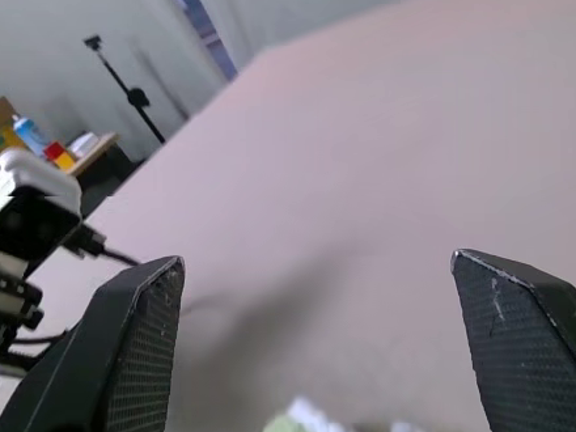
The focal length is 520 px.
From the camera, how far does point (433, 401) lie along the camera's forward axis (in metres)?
0.21

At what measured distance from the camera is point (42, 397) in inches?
2.33

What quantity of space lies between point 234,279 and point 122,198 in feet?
1.18

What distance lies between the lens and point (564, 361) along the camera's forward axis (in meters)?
0.07

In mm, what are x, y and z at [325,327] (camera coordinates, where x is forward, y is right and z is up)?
(279, 21, -61)

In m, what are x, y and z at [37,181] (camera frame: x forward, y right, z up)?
(0.249, -0.122, 0.017)

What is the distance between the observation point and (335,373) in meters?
0.25

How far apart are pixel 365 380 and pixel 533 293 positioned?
0.17 metres

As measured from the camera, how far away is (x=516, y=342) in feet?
0.26

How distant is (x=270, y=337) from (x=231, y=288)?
72 millimetres

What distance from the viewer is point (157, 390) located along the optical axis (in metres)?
0.08

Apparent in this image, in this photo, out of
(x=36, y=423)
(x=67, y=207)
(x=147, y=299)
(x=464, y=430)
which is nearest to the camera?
(x=36, y=423)

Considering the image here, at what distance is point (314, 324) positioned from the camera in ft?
0.94

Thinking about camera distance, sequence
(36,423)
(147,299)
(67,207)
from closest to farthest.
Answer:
(36,423) < (147,299) < (67,207)

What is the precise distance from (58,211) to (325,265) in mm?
157

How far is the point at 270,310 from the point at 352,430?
11.1 cm

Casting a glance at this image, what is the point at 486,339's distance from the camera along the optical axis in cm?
8.9

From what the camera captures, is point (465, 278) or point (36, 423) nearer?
point (36, 423)

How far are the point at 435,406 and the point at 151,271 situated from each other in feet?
0.53

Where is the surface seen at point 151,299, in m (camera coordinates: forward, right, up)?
(0.080, -0.021, -0.013)

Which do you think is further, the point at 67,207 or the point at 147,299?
the point at 67,207

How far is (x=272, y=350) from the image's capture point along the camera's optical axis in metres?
0.29

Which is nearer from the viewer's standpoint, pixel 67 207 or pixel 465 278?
pixel 465 278
